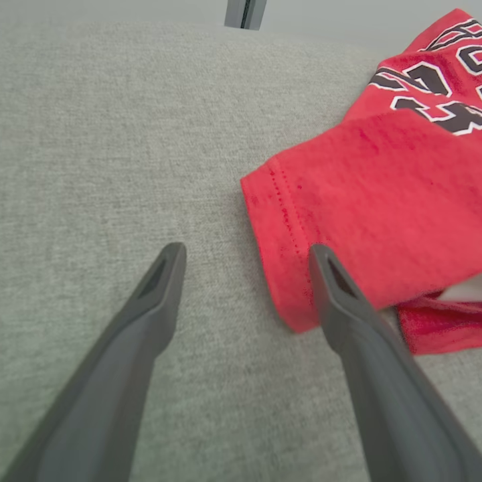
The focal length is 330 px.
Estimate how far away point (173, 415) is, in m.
0.091
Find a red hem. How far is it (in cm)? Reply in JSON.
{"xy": [286, 268], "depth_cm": 11.4}
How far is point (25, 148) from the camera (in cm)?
13.1
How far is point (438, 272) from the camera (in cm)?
9.8
